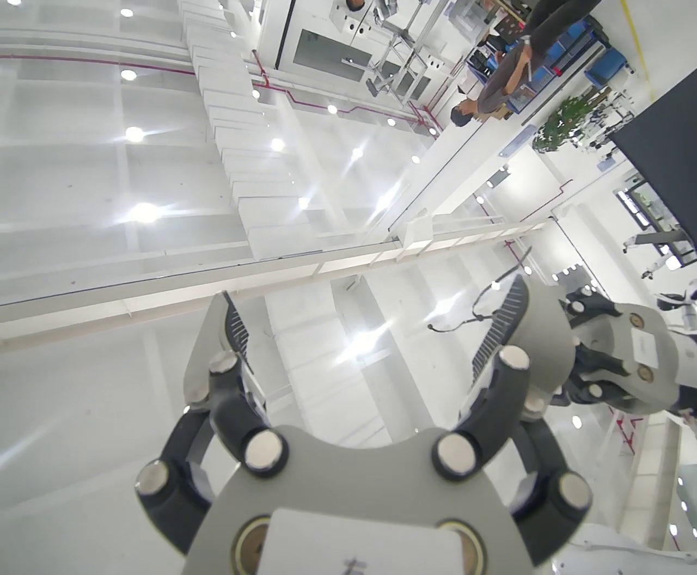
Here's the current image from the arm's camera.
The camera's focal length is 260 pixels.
Could you estimate how far the spot at (x=120, y=468) is from the camera? 10.6 feet
Tell me whether the spot at (x=127, y=401) is closer to the camera than the spot at (x=581, y=214). Reply YES or NO. YES
The spot at (x=146, y=381) — depth? 12.6 feet
i need the depth for the spot at (x=599, y=54) 11.9 feet
Let me know the depth of the spot at (x=124, y=445). 11.1 feet
i need the depth for the spot at (x=489, y=19) 10.9 feet
Using depth, how far is the spot at (x=120, y=468) from the spot at (x=581, y=214)? 46.9 feet
